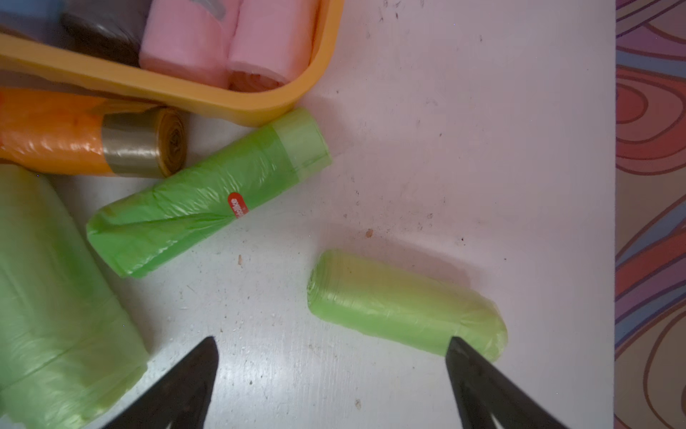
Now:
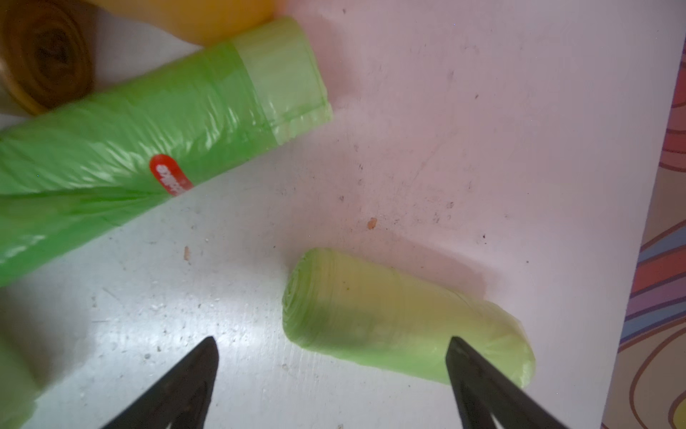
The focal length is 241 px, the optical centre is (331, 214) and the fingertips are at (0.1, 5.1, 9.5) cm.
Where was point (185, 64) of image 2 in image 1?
[246, 140]
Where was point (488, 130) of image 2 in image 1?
[453, 158]
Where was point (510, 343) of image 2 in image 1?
[483, 316]
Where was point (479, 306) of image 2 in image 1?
[456, 289]
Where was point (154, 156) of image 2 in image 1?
[230, 194]
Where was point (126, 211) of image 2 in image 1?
[212, 228]
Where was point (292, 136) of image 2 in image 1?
[308, 175]
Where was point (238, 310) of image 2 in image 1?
[275, 301]
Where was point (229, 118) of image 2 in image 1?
[271, 168]
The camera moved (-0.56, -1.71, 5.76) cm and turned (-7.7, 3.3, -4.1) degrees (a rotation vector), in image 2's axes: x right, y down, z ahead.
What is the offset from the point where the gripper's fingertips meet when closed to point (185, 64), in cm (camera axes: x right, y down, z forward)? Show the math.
Match in image 1: (246, 140)
Lens distortion: small
With the camera's turn undone = (246, 140) rotated by (7.7, -3.3, 4.1) degrees = (232, 94)
Parallax in x = 232 - 185 = 47 px
Pixels from centre = 232 - 331 = -99 px
Depth = (focal length * move right - pixels from centre * move ahead) / parallax = (241 * (-0.56) - (-99) * 5.76) / 47 = (-134.96 - (-570.24)) / 47 = 435.28 / 47 = 9.3 cm
Right of the camera ≈ -5.6 cm
Down from the camera ≈ -5.4 cm
Offset = (right, down, depth) - fingertips = (-5.6, -5.4, 9.3) - (0.1, 5.1, 9.5) = (-5.7, -10.5, -0.2) cm
Between the fingers? no
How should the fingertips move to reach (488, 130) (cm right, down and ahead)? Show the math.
Match in image 1: (453, 158)
Lens distortion: small
With the camera's turn undone = (453, 158) rotated by (7.7, -3.3, 4.1) degrees = (445, 133)
Parallax in x = 445 - 488 = -43 px
Pixels from centre = 445 - 331 = 114 px
Depth = (focal length * move right - pixels from centre * move ahead) / parallax = (241 * (-0.56) - 114 * 5.76) / (-43) = (-134.96 - 656.64) / (-43) = -791.6 / (-43) = 18.4 cm
Right of the camera ≈ 12.1 cm
Down from the camera ≈ -6.0 cm
Offset = (right, down, depth) - fingertips = (12.1, -6.0, 18.4) - (0.1, 5.1, 9.5) = (12.0, -11.1, 8.9) cm
Between the fingers? no
